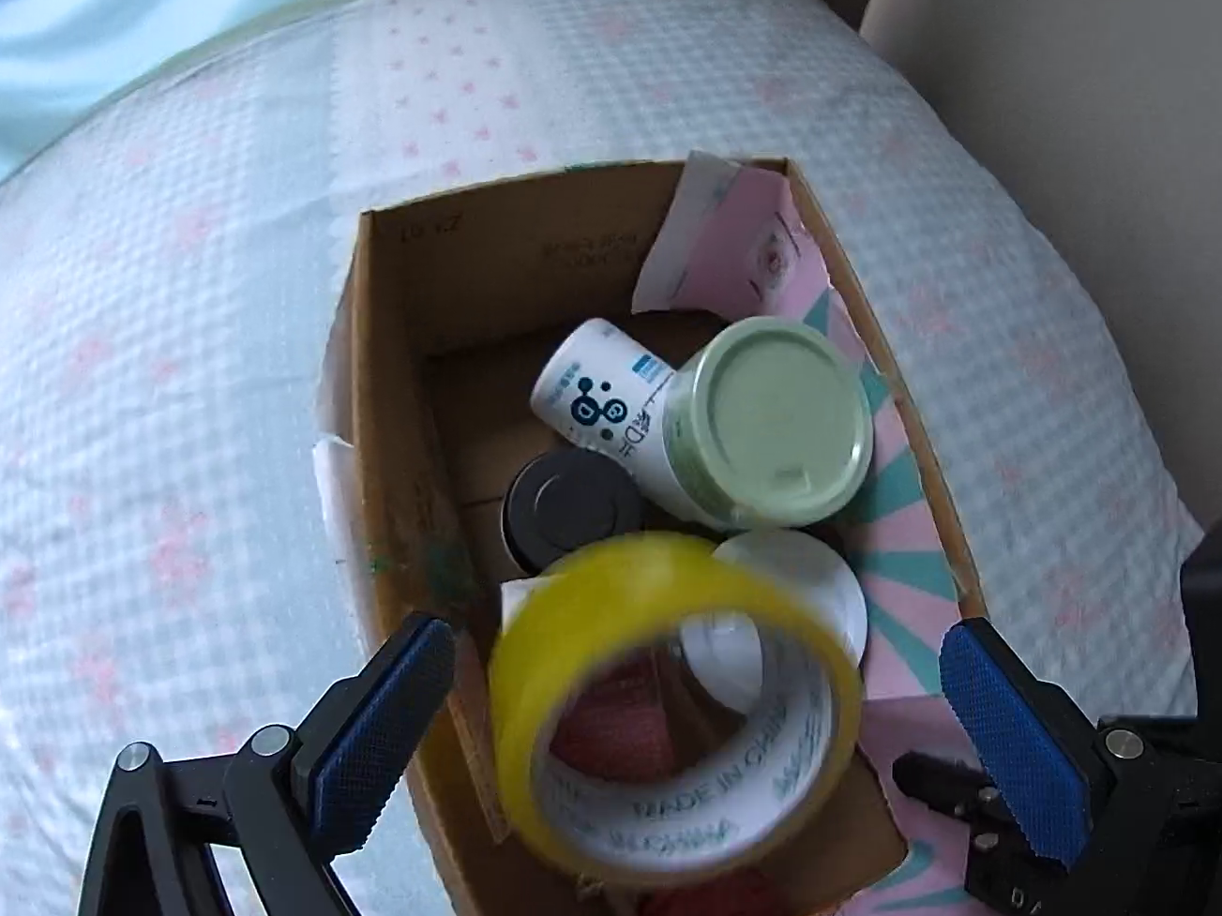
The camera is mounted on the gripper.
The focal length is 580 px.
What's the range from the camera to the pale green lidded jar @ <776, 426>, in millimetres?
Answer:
Approx. 186 millimetres
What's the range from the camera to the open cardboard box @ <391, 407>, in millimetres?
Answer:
Approx. 173 millimetres
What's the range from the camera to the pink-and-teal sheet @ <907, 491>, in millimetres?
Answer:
Approx. 188 millimetres
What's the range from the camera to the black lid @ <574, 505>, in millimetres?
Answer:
Approx. 208 millimetres
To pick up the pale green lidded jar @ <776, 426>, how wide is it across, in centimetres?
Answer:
Approx. 7.3 centimetres
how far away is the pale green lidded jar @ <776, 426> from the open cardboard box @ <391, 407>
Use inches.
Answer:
Approx. 5.0 inches
